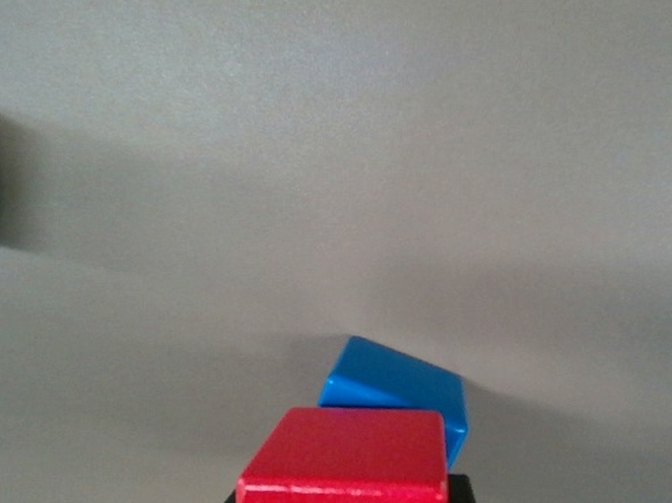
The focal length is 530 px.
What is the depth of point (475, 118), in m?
0.19
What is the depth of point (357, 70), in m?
0.19
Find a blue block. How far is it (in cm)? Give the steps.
Location: (370, 377)
Endpoints: (335, 365), (467, 427)
Apparent size = √((467 − 335)² + (427 − 365)²) = 146 px
Physical size ≈ 4.9 cm
Distance from the camera = focal length × physical size / apparent size = 530 × 4.9 / 146 = 17.8 cm
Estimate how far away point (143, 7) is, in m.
0.19
